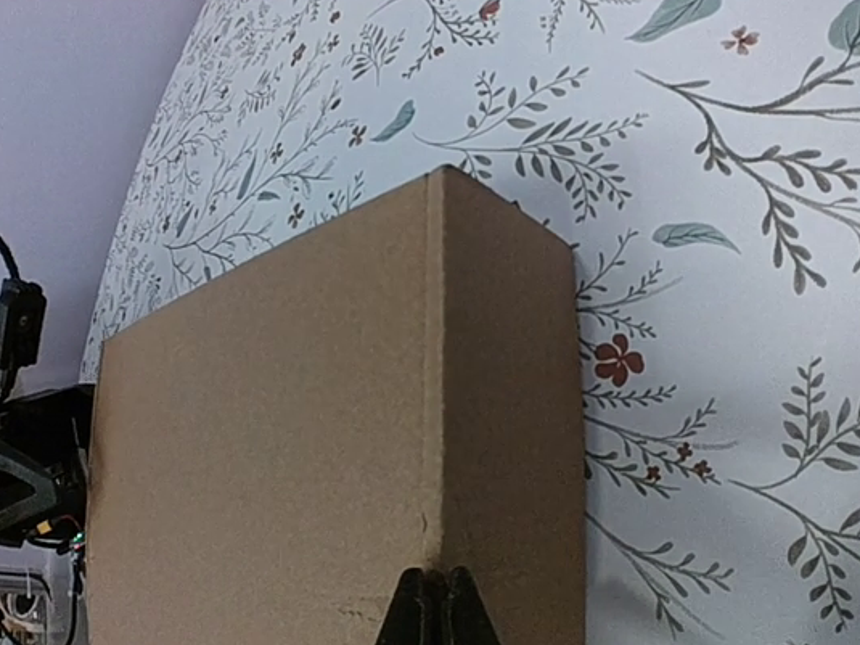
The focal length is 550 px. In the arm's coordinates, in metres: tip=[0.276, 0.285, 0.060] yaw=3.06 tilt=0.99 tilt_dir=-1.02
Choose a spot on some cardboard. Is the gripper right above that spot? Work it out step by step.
Cardboard: at (351, 414)
Spot straight below the gripper: (436, 590)
Offset right in the image: about -0.024 m
Offset up in the image: about 0.036 m
Image right, in the arm's axes = (cos(yaw), sin(yaw)) = (cos(3.06), sin(3.06)) = (-0.997, 0.082)
Image up, in the arm's axes = (-sin(yaw), cos(yaw)) = (-0.082, -0.997)
Move = offset right * image right + offset up * image up = -0.024 * (-0.997, 0.082) + 0.036 * (-0.082, -0.997) = (0.021, -0.038) m
Target = tip + move = (0.276, 0.285) + (0.021, -0.038) = (0.297, 0.247) m
Length of the move = sqrt(0.021^2 + (-0.038)^2) = 0.043 m
Lined up (within 0.02 m)? 0.043 >= 0.02, so no
